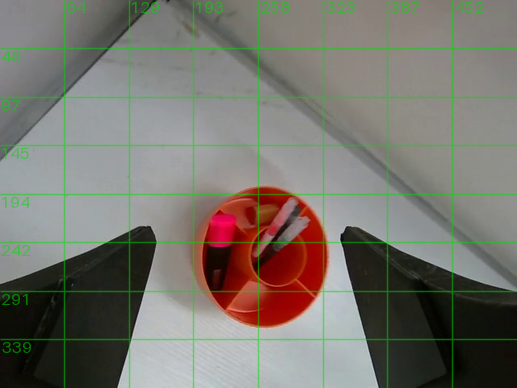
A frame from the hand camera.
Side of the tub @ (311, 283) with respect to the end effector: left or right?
right
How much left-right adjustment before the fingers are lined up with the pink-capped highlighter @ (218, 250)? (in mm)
left by 38 millimeters
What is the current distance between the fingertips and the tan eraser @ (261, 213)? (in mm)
241 millimeters
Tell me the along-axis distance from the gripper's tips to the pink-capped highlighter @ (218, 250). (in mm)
83 millimeters
